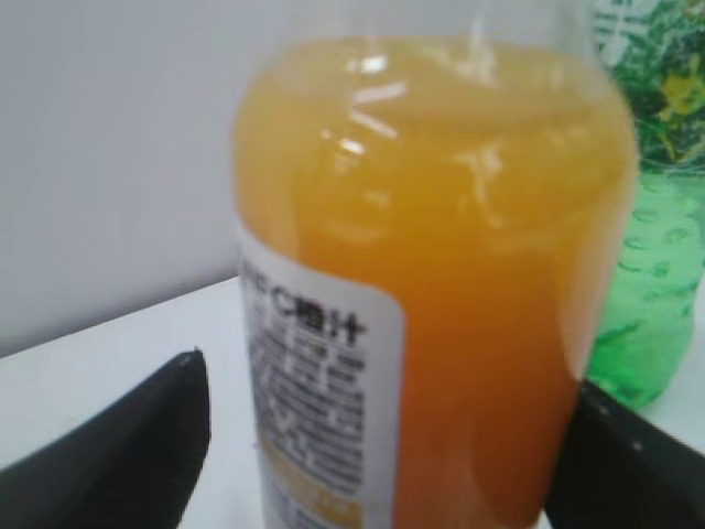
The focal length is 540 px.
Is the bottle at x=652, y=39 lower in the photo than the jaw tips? No.
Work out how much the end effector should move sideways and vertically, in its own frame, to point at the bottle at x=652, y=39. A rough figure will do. 3 in right; 3 in up.
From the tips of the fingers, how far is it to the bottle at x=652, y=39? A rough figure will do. Approximately 4 in.
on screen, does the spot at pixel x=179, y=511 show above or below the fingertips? Below.
